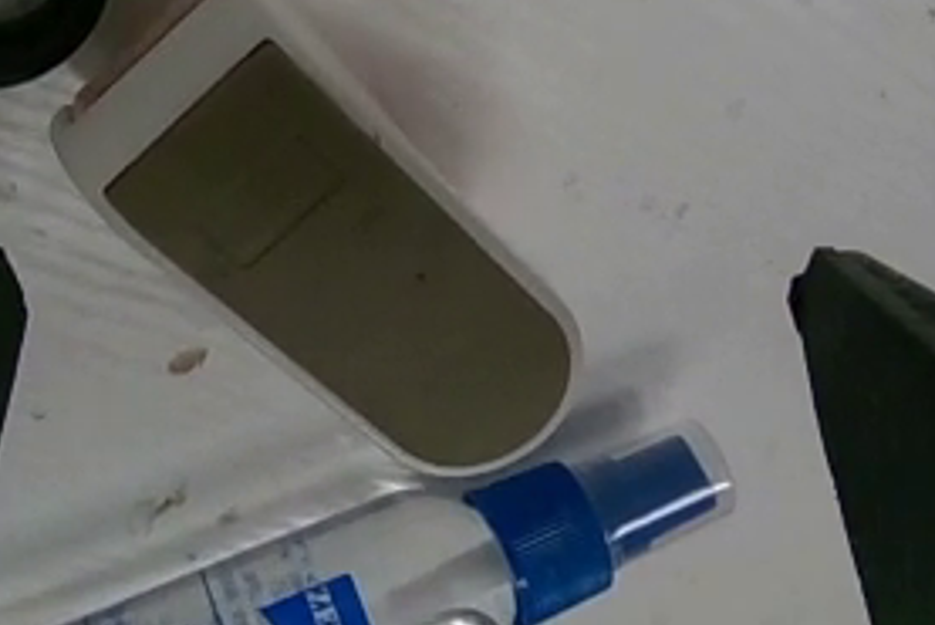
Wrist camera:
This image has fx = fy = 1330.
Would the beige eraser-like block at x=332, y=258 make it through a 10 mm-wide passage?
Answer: Nope
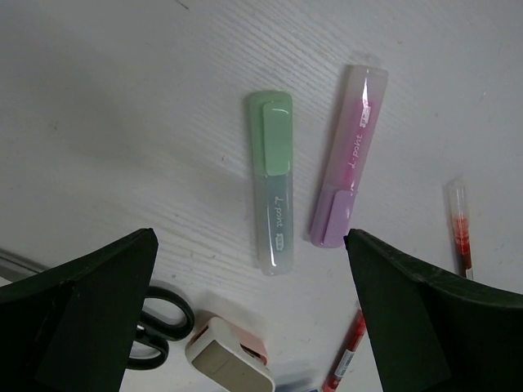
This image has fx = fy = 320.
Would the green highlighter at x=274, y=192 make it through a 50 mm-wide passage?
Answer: Yep
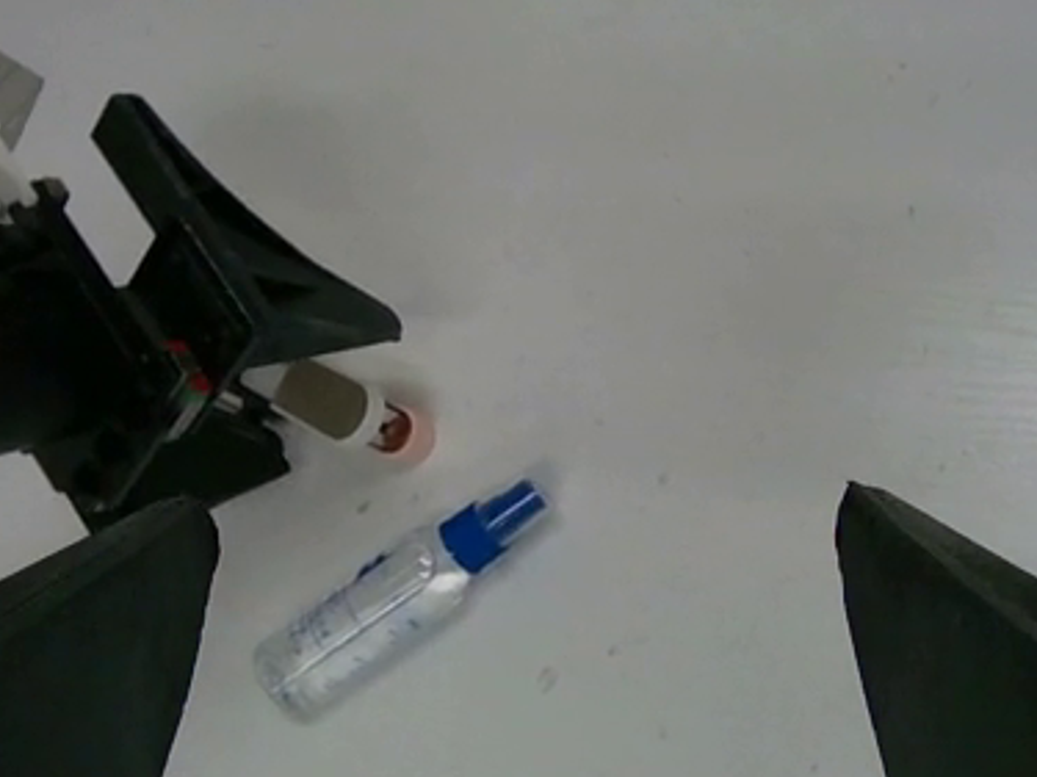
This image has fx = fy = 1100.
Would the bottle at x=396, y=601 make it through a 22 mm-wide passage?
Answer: Nope
